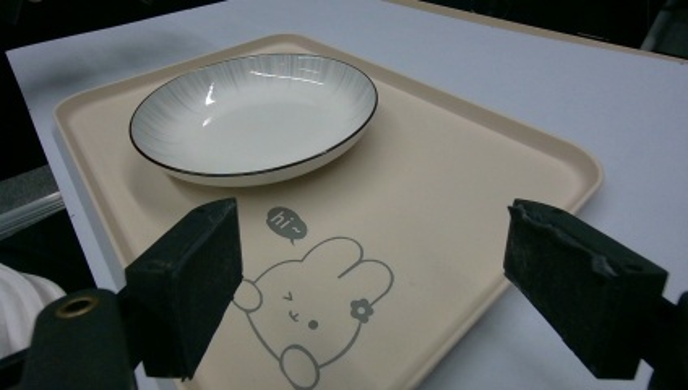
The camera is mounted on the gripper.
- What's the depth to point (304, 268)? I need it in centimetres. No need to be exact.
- ~19cm
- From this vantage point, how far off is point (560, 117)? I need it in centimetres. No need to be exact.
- ~29cm
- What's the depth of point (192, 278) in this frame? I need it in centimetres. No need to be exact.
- ~7cm
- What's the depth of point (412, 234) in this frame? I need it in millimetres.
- ~201mm
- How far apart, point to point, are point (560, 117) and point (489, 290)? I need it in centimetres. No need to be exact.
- ~20cm
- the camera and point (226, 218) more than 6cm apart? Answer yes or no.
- yes
